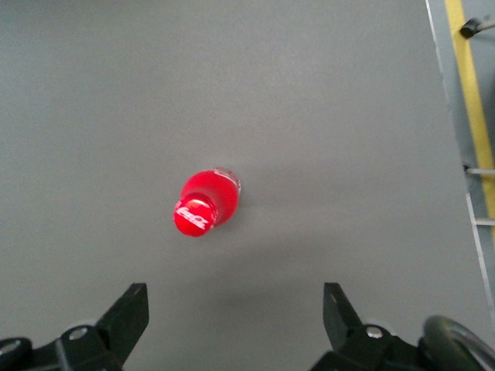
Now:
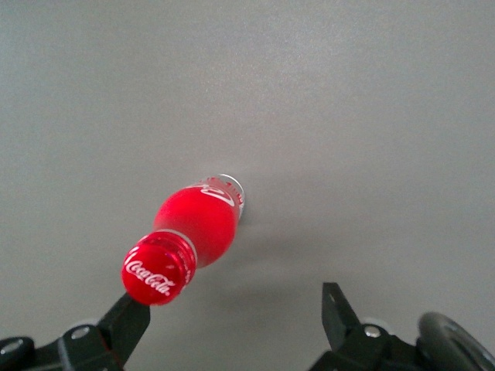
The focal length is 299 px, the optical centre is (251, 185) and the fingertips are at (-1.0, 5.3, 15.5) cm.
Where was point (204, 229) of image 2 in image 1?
[221, 195]
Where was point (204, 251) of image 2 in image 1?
[221, 209]
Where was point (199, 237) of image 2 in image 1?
[218, 200]
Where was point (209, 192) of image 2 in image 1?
[220, 174]
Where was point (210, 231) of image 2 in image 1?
[224, 197]
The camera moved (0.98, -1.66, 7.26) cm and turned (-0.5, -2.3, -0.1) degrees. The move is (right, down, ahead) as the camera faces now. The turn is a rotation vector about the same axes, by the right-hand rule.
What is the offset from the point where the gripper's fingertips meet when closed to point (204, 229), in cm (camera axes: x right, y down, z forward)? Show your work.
Same point in image 1: (221, 195)
Lens distortion: small
Without the rotation = (221, 195) rotated by (0.5, 2.3, 0.1) degrees = (233, 192)
Parallax in y = 192 − 229 = -37 px
Pixels from centre = 192 − 185 = 7 px
Depth = (focal length × move down − pixels from centre × move ahead) / parallax = (299 × (-1.66) − 7 × 7.26) / (-37) = (-496.34 − 50.82) / (-37) = -547.16 / (-37) = 14.8 cm
Right of the camera = (x − centre x) × depth / focal length = (204 − 251) × 14.8 / 299 = -2.3 cm
Down from the camera = (y − centre y) × depth / focal length = (229 − 185) × 14.8 / 299 = 2.2 cm
Offset = (right, down, depth) − fingertips = (-2.3, 2.2, 14.8) − (-1.0, 5.3, 15.5) = (-1.3, -3.1, -0.7) cm
Between the fingers? no
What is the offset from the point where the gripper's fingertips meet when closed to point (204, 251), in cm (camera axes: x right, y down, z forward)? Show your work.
Same point in image 1: (221, 209)
Lens distortion: small
Without the rotation = (221, 209) rotated by (0.5, 2.3, 0.1) degrees = (233, 206)
Parallax in y = 206 − 251 = -45 px
Pixels from centre = 206 − 185 = 21 px
Depth = (focal length × move down − pixels from centre × move ahead) / parallax = (299 × (-1.66) − 21 × 7.26) / (-45) = (-496.34 − 152.46) / (-45) = -648.8 / (-45) = 14.4 cm
Right of the camera = (x − centre x) × depth / focal length = (204 − 251) × 14.4 / 299 = -2.3 cm
Down from the camera = (y − centre y) × depth / focal length = (251 − 185) × 14.4 / 299 = 3.2 cm
Offset = (right, down, depth) − fingertips = (-2.3, 3.2, 14.4) − (-1.0, 5.3, 15.5) = (-1.3, -2.1, -1.1) cm
Between the fingers? no
